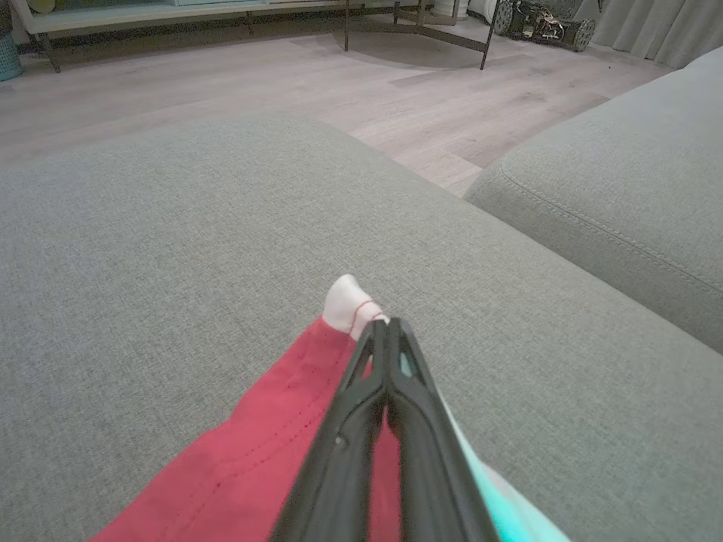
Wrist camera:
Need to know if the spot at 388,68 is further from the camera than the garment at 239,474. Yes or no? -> Yes.
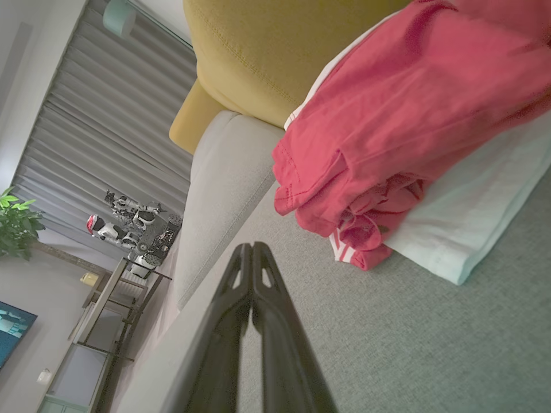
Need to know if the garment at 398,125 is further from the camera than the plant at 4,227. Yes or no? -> No.
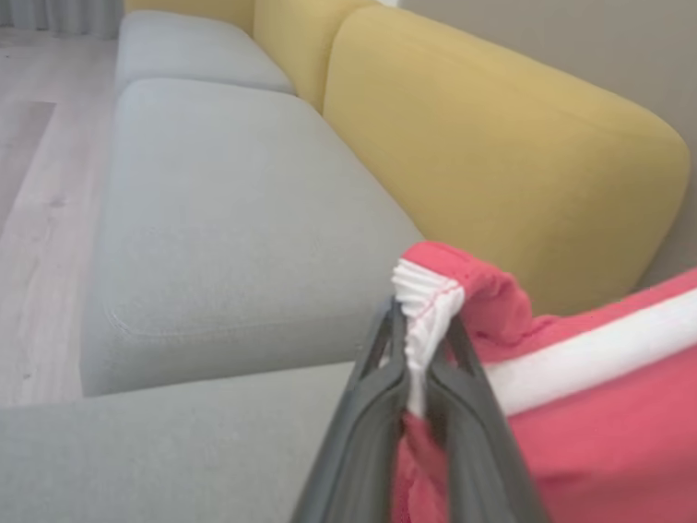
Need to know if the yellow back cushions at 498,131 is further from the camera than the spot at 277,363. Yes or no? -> Yes.
